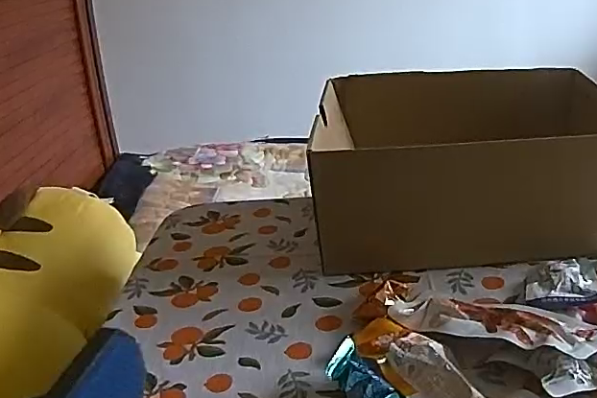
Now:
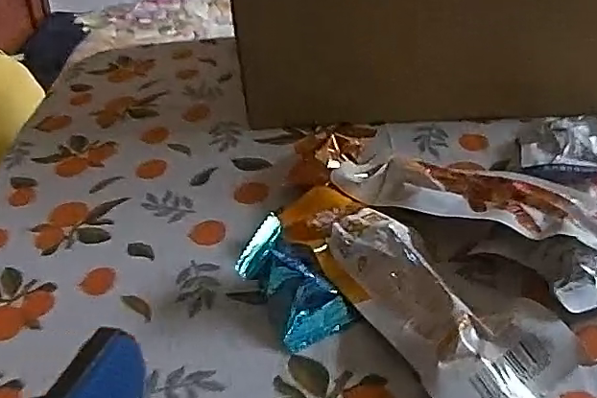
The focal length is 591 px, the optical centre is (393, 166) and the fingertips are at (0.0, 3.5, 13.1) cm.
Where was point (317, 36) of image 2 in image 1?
[374, 208]
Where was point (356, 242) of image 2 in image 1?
[407, 355]
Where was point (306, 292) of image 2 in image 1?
[373, 388]
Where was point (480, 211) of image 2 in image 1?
[492, 332]
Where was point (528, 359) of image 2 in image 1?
out of view
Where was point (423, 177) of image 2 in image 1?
[454, 310]
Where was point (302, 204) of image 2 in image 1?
[367, 331]
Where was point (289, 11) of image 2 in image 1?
[353, 191]
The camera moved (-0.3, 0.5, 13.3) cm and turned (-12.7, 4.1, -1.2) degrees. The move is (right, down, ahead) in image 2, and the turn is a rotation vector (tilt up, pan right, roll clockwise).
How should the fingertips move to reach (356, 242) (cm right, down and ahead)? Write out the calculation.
Same point in image 1: (407, 355)
Lens distortion: too large to triangulate
Estimated depth ≈ 28.3 cm
Right of the camera = (x - centre x) · depth / focal length = (356 - 393) · 28.3 / 591 = -1.8 cm
Down from the camera = (y - centre y) · depth / focal length = (242 - 166) · 28.3 / 591 = 3.6 cm
Offset = (right, down, depth) - fingertips = (-1.8, 3.6, 28.3) - (0.0, 3.5, 13.1) = (-1.8, 0.1, 15.2) cm
Between the fingers? no
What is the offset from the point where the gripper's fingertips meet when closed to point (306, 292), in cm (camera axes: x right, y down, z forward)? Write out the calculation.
Same point in image 1: (373, 388)
Lens distortion: too large to triangulate
Estimated depth ≈ 26.1 cm
Right of the camera = (x - centre x) · depth / focal length = (306 - 393) · 26.1 / 591 = -3.8 cm
Down from the camera = (y - centre y) · depth / focal length = (292 - 166) · 26.1 / 591 = 5.6 cm
Offset = (right, down, depth) - fingertips = (-3.8, 5.6, 26.1) - (0.0, 3.5, 13.1) = (-3.8, 2.1, 13.0) cm
Between the fingers? no
